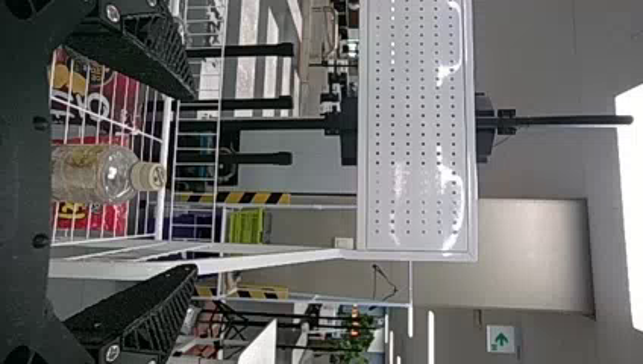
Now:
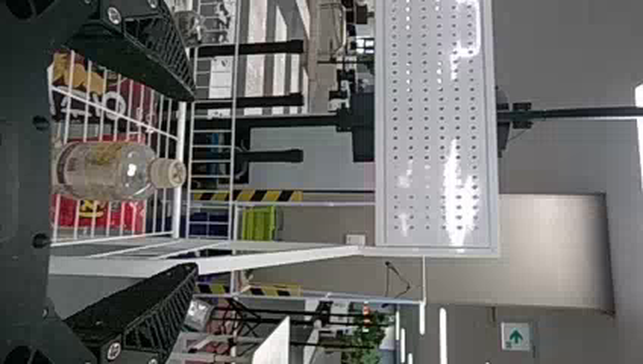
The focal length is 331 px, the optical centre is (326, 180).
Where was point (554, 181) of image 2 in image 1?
[538, 186]
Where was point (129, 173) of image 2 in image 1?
[109, 176]
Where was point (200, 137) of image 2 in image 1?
[190, 139]
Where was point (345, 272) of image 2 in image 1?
[332, 275]
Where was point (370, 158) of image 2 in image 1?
[354, 162]
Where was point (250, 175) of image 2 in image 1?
[239, 177]
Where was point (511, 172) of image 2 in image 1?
[495, 177]
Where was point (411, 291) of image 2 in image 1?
[398, 294]
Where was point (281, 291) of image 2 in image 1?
[268, 294]
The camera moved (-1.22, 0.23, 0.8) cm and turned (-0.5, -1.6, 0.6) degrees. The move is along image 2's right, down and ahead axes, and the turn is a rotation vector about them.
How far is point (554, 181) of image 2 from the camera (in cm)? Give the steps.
Match in image 1: (538, 186)
Lens distortion: small
Without the rotation = (538, 186) rotated by (0.5, 1.6, -0.6) degrees = (551, 181)
Shift in x = 551 - 554 = -3 px, too small to triangulate
Estimated depth ≈ 237.3 cm
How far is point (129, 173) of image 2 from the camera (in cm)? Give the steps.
Match in image 1: (109, 176)
Lens distortion: small
Without the rotation = (109, 176) rotated by (0.5, 1.6, -0.6) degrees = (122, 175)
Shift in x = 122 - 129 = -7 px, too small to triangulate
Estimated depth ≈ 32.3 cm
